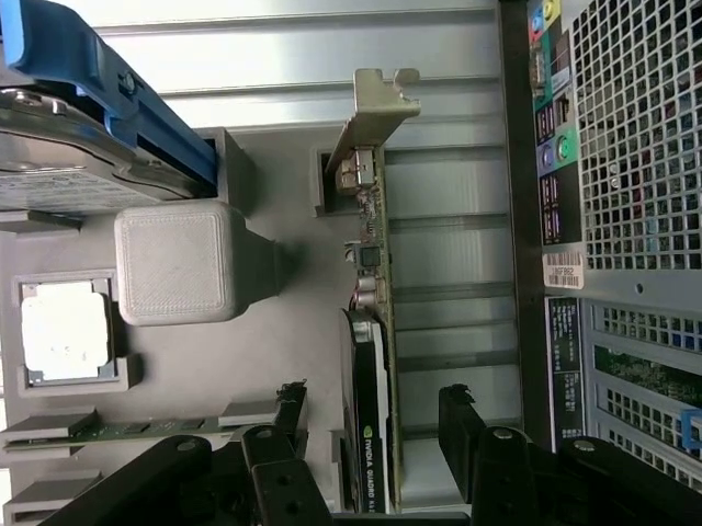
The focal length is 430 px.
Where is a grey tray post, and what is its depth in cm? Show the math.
Pixel: (180, 263)
Opposite edges: (204, 200), (211, 322)
Size in the image = √((211 − 204)² + (322 − 200)²) = 122 px
Actual size ≈ 2.9 cm
Distance = focal length × actual size / size in the image = 430 × 2.9 / 122 = 10.2 cm
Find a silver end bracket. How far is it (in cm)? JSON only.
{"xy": [377, 109], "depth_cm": 12.1}
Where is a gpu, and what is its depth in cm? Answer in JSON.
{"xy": [371, 319], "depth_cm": 17.0}
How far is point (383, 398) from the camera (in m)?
0.165
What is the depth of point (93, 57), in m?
0.095
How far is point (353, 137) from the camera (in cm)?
14.5
